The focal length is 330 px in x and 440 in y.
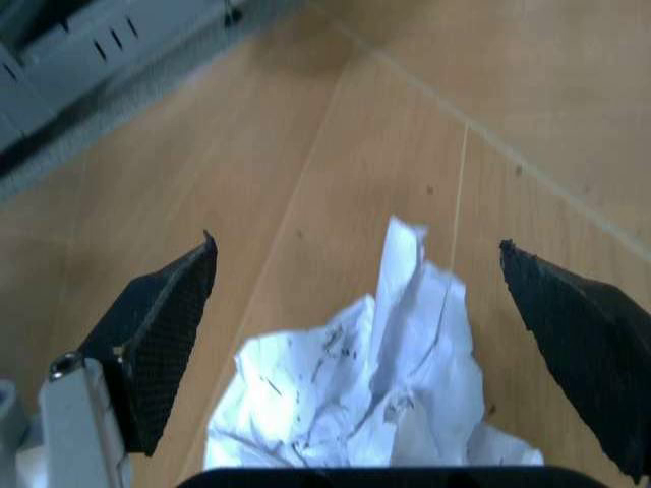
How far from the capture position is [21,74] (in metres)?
0.511

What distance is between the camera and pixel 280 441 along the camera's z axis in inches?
6.19

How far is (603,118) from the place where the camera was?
0.757 ft

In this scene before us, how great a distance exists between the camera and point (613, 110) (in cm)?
23.1

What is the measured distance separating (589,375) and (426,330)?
55mm

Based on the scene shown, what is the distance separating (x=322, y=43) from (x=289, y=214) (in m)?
0.231

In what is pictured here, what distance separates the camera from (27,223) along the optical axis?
18.41 inches

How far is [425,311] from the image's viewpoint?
0.416 feet

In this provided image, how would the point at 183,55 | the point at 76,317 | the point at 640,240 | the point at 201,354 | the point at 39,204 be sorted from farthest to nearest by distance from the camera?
the point at 183,55 > the point at 39,204 > the point at 76,317 > the point at 201,354 > the point at 640,240

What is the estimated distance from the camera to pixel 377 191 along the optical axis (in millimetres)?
269

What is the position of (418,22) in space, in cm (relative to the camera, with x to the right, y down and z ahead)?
(11.2, -19.4, 37.8)

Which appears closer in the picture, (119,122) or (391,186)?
(391,186)

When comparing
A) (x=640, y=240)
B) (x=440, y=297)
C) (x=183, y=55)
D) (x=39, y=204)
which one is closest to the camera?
(x=440, y=297)

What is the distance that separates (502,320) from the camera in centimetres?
18.8

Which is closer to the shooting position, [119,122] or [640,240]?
[640,240]

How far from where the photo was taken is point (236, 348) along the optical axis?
0.240 meters

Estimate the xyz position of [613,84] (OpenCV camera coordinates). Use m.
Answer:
(0.218, -0.090, 0.242)

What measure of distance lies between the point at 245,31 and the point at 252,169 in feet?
0.995

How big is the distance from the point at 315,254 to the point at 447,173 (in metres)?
0.113

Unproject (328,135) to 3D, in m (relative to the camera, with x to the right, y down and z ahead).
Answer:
(0.006, -0.083, 0.329)

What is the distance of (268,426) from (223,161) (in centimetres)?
26.8

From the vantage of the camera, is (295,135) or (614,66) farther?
(295,135)

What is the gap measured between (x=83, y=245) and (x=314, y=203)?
0.966 feet
